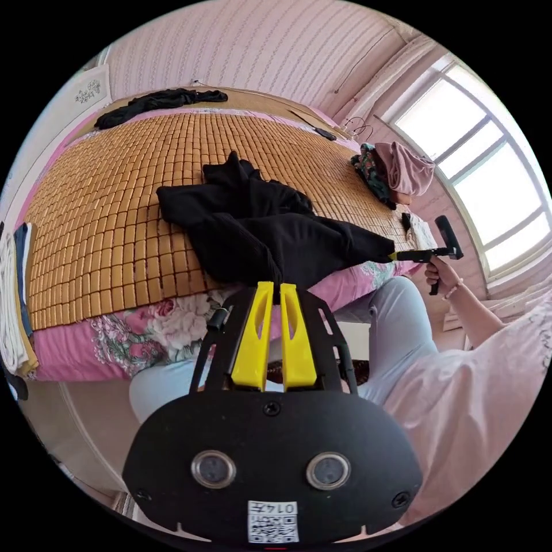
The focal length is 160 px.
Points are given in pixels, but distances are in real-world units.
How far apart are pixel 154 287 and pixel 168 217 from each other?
4.62 inches

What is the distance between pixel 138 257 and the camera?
210 millimetres

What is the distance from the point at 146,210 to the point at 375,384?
0.602 m

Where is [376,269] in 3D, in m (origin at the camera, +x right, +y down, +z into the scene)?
(0.307, -0.039, 0.449)

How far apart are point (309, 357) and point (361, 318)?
0.590 meters

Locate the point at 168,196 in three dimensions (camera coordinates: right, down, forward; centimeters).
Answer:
(-19.1, -14.7, 21.9)

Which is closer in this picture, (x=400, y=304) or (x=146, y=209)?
(x=146, y=209)

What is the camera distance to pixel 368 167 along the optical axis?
594 millimetres

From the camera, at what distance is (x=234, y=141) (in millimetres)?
406

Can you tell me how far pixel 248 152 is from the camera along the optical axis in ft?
1.331

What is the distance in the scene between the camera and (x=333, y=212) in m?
0.442

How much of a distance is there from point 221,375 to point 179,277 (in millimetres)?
220

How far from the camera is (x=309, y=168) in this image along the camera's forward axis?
495 mm

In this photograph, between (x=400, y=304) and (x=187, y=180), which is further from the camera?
(x=400, y=304)

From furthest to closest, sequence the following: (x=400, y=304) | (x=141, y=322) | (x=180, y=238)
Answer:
(x=400, y=304)
(x=180, y=238)
(x=141, y=322)

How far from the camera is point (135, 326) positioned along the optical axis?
0.596 feet

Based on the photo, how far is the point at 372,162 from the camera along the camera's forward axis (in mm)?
575

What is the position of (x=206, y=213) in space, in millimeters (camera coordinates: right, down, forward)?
(-127, -121, 256)

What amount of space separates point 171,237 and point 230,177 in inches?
6.58

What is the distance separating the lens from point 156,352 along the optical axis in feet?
0.635

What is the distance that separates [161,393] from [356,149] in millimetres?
1574

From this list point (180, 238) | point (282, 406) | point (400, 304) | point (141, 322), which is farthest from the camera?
point (400, 304)
